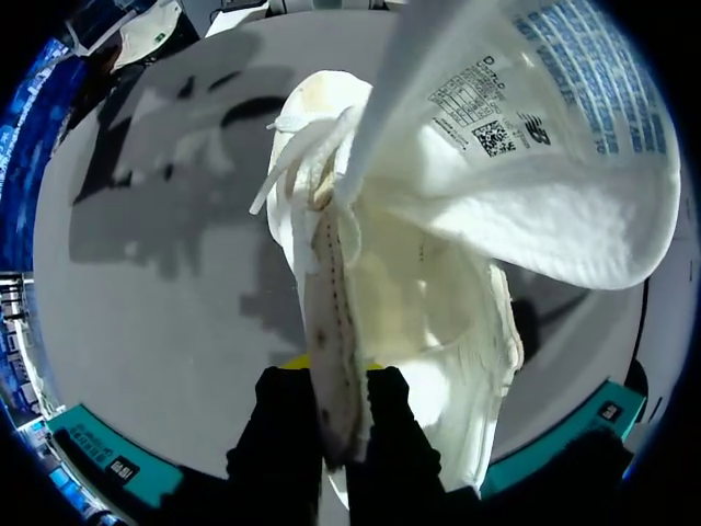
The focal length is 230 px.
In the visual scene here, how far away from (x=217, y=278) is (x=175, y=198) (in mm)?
86

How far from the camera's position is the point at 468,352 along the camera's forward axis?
16.9cm

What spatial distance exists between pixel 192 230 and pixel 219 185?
0.144 feet

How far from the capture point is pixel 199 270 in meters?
0.163

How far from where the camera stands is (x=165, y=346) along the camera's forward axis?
0.534ft

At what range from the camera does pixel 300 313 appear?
0.540 ft

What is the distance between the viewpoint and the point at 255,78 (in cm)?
16.3

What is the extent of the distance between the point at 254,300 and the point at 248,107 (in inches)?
6.70

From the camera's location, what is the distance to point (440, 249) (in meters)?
0.161

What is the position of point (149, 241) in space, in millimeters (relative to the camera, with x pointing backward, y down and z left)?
(-162, -20, 183)

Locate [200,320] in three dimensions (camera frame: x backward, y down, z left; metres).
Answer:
(-0.163, 0.049, 0.119)

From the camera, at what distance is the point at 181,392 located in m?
0.163

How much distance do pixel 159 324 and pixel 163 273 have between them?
51 mm

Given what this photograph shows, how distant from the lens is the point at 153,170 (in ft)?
0.531

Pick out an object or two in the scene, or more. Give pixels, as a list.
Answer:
- white tongue (548, 153)
